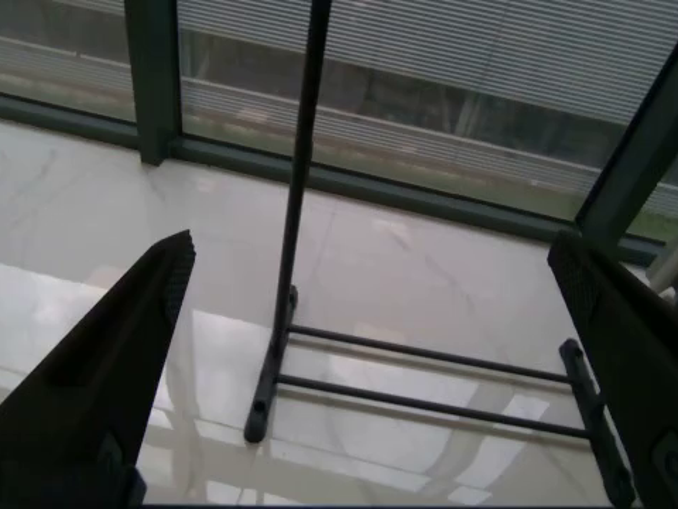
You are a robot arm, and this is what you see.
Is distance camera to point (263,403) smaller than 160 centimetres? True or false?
true
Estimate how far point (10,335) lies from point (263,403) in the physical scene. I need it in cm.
It comes to 53.7 centimetres.
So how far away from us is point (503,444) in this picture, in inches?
Approximately 36.8 inches.
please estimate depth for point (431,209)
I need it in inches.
Approximately 60.6 inches.
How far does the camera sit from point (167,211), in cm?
Approximately 130.4 centimetres.
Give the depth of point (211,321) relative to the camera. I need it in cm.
Close to 103.2 centimetres.
